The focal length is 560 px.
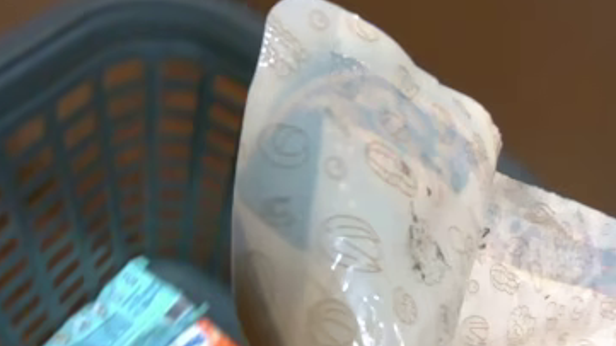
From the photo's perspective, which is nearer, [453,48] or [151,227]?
[151,227]

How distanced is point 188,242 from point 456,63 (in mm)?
329

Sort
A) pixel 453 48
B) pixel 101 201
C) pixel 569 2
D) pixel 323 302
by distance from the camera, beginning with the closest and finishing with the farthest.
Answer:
pixel 323 302, pixel 101 201, pixel 569 2, pixel 453 48

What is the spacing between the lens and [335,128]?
0.072 m

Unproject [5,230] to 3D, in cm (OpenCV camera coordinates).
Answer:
(-16.8, 3.3, 32.3)

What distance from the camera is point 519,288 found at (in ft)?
0.432

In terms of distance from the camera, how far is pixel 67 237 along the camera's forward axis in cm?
38.1

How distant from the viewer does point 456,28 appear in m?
0.563

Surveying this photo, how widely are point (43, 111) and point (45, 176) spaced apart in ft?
0.149

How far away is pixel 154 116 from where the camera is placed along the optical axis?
1.228ft

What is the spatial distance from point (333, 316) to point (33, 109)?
10.94 inches

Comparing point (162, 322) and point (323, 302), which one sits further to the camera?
point (162, 322)

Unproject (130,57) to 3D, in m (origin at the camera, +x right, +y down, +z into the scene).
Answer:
(-0.100, -0.066, 0.334)

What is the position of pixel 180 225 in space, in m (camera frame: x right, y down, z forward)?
(-0.103, 0.044, 0.462)

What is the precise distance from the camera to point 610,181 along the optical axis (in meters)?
0.550

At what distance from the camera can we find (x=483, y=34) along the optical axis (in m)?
0.551

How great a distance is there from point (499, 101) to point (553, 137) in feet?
0.223

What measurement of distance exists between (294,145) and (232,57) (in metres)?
0.278

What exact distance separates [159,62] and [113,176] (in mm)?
93

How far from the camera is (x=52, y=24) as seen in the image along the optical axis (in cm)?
29.5

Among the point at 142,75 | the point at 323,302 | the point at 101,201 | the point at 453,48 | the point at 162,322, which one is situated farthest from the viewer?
the point at 453,48

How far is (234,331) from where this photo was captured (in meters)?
0.479

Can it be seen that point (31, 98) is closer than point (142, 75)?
Yes
